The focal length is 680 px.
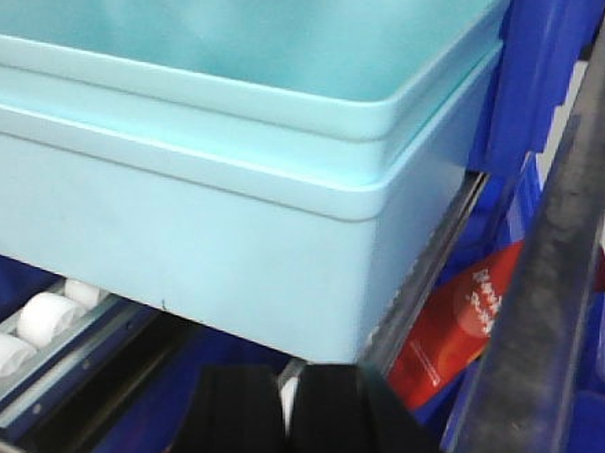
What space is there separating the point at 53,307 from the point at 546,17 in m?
0.333

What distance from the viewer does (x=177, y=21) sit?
0.492 m

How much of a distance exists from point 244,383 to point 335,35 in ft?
1.234

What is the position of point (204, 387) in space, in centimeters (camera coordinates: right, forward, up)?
(-1.5, 10.5, -2.5)

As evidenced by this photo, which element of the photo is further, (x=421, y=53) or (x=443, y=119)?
(x=421, y=53)

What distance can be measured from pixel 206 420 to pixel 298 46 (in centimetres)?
40.2

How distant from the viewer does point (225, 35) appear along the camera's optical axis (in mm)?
486

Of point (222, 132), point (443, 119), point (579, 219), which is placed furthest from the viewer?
point (579, 219)

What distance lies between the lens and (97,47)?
1.626ft

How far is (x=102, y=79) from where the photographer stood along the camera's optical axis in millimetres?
270

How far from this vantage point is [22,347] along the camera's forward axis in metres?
0.336

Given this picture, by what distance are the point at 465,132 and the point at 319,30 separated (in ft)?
0.401

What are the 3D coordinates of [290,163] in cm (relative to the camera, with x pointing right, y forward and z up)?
(-0.5, 25.8, 2.4)

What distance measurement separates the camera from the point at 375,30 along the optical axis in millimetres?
433

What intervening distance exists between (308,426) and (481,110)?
39.5cm

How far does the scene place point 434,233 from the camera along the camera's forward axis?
1.387 feet

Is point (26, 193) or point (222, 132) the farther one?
point (26, 193)

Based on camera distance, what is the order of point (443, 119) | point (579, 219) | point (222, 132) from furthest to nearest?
point (579, 219), point (443, 119), point (222, 132)

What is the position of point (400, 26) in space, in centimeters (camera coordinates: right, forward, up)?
(6.0, 42.4, 12.4)

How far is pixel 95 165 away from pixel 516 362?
0.686 ft

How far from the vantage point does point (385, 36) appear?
0.432 metres

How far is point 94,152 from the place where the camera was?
294 mm

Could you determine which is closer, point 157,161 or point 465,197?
point 157,161
